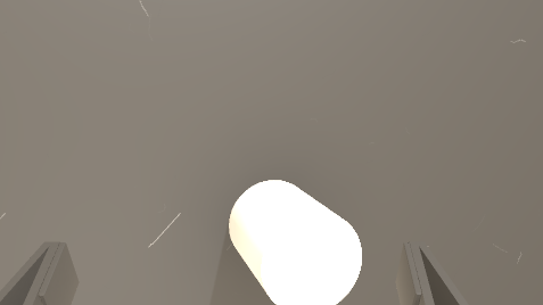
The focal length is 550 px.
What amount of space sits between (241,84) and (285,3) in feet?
0.122

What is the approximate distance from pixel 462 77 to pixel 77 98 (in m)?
0.168

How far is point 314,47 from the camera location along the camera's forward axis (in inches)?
9.14

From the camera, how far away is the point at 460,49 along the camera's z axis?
253 millimetres

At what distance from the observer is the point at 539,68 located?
267 millimetres

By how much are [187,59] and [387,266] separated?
134mm

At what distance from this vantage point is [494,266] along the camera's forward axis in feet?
0.921

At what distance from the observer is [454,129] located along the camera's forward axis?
259 millimetres

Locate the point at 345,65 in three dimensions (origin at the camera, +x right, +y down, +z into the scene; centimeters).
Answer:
(3.2, -3.7, 23.8)

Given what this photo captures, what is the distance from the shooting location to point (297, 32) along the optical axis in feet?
0.751

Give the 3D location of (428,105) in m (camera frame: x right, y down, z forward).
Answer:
(0.072, -0.022, 0.253)

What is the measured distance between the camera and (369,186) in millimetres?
251

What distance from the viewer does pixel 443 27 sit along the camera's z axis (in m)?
0.248
